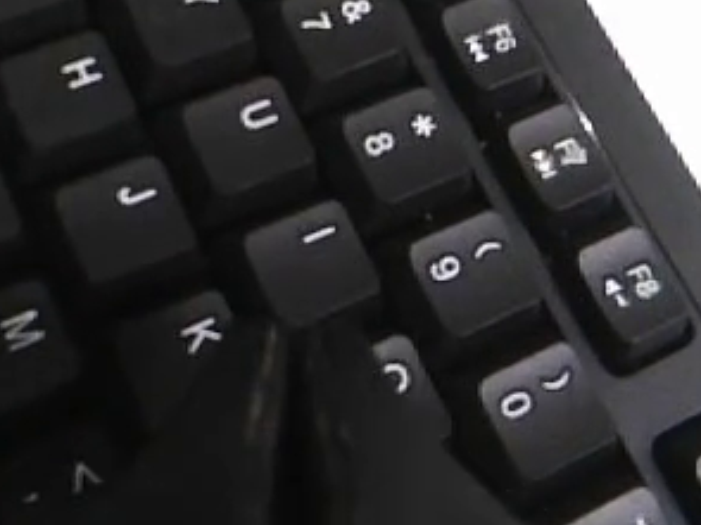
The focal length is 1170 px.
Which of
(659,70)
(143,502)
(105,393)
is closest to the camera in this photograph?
(143,502)

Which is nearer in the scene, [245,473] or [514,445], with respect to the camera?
[245,473]

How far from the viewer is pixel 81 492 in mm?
135

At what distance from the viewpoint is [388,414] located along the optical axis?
0.097m

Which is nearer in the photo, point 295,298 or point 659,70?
point 295,298

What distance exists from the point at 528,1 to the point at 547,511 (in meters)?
0.071

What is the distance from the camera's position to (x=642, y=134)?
0.168m

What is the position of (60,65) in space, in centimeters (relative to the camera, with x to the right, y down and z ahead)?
(-3.8, -2.5, 14.8)

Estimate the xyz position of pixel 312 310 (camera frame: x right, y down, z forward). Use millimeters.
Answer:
(-5, 6, 148)

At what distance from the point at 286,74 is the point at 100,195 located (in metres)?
0.031

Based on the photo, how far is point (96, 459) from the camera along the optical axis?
0.137 m

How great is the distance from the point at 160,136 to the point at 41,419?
0.128 ft

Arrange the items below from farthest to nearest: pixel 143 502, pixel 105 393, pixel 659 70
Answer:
pixel 659 70, pixel 105 393, pixel 143 502

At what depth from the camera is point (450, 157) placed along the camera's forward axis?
0.517ft

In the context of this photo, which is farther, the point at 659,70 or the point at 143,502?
the point at 659,70

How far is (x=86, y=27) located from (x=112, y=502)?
0.089 metres

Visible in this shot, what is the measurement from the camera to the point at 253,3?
160mm

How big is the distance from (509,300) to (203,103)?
47 millimetres

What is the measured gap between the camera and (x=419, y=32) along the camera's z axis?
16.5 centimetres

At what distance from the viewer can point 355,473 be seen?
0.287ft

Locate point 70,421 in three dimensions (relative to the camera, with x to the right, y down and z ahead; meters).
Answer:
(-0.033, 0.019, 0.138)

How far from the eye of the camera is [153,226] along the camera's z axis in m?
0.146
